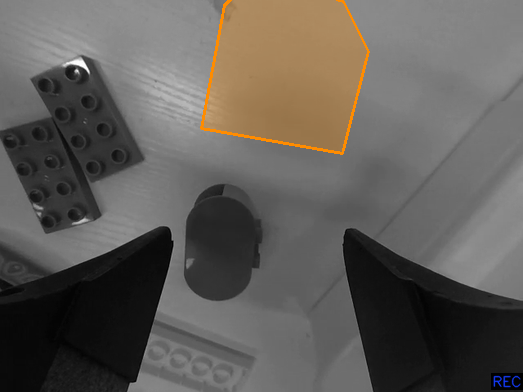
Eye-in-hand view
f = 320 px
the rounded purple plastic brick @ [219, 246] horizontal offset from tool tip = Left by 2.1 centimetres
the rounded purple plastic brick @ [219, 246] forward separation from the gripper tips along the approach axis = 1.0 centimetres
